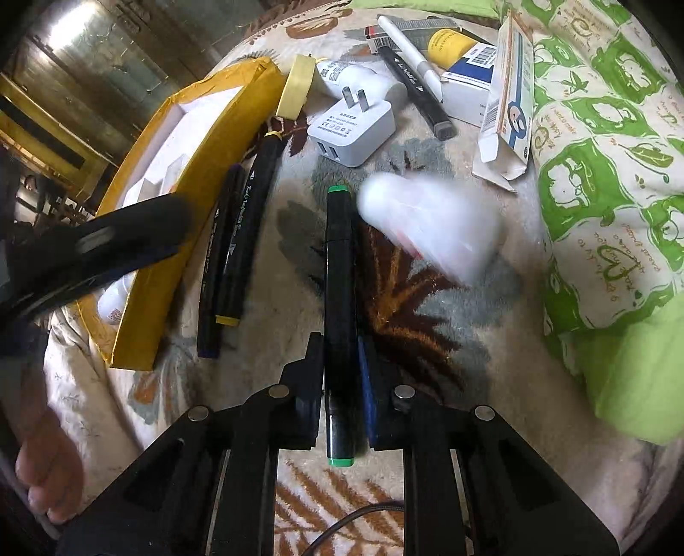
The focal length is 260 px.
Input: What's the camera depth reading for the spot at 302,258? Measure in inches.
Output: 5.9
Input: From where this photo was taken, how far away is the spot at 475,355? Measure in inches.
Output: 4.1
Input: The spot at 251,197 is how far from the camera? Measure in inches.
Output: 6.3
